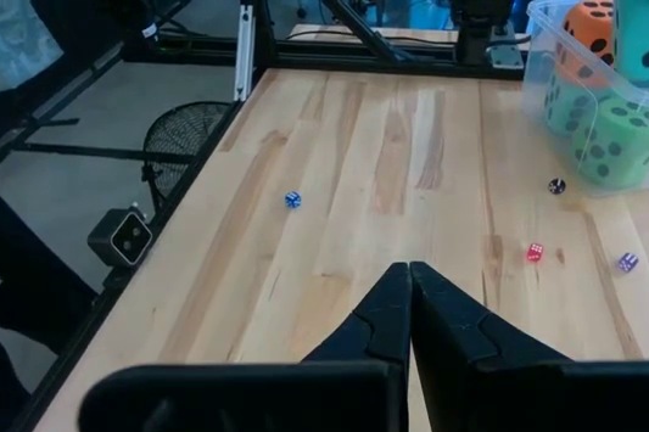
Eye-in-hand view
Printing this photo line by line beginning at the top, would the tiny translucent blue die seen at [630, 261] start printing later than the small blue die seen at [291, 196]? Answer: yes
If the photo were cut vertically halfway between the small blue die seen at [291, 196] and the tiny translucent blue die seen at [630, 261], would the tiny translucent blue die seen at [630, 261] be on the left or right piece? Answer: right
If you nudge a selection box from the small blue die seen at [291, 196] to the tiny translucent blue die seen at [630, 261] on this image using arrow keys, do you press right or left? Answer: right
